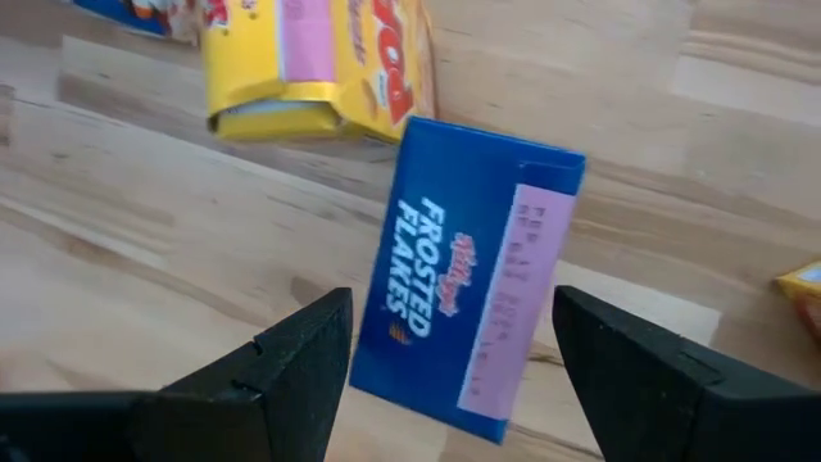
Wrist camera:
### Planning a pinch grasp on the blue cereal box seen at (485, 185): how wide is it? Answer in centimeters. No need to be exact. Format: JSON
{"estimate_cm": 4}

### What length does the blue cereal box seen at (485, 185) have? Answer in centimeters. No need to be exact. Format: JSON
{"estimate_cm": 7}

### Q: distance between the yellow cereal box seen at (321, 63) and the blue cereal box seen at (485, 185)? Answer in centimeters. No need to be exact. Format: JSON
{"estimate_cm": 5}

